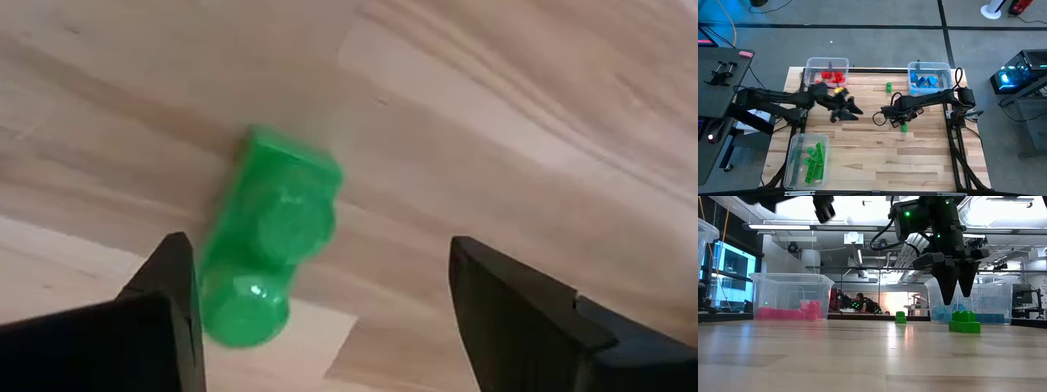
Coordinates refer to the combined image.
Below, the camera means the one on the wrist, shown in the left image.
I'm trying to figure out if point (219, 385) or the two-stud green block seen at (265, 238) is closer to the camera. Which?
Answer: two-stud green block seen at (265, 238)
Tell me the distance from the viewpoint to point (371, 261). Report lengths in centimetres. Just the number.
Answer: 19
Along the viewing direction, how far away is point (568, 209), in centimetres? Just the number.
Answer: 21
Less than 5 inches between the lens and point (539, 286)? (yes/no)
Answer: Yes
